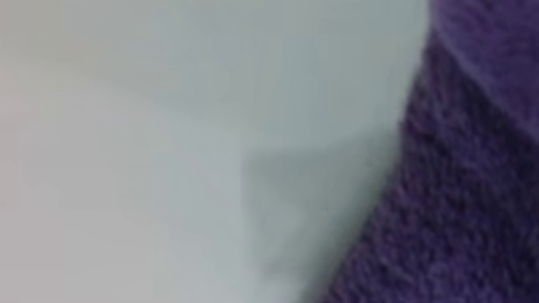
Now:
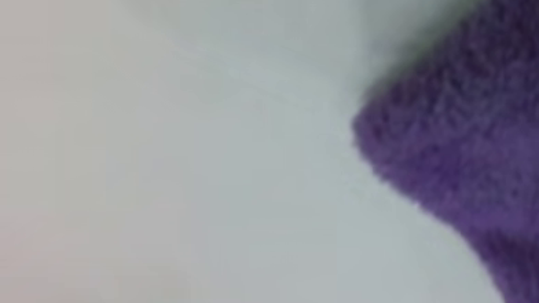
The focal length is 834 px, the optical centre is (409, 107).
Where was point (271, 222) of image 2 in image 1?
out of view
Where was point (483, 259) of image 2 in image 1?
out of view
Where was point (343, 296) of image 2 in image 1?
out of view
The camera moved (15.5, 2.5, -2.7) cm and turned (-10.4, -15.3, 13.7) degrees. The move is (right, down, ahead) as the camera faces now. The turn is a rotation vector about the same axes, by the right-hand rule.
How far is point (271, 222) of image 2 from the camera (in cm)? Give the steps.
Match in image 1: out of view, so can't triangulate
Depth by eye ≈ 20.1 cm
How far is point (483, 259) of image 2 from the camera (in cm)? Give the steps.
Match in image 1: out of view, so can't triangulate
Depth by eye ≈ 18.8 cm
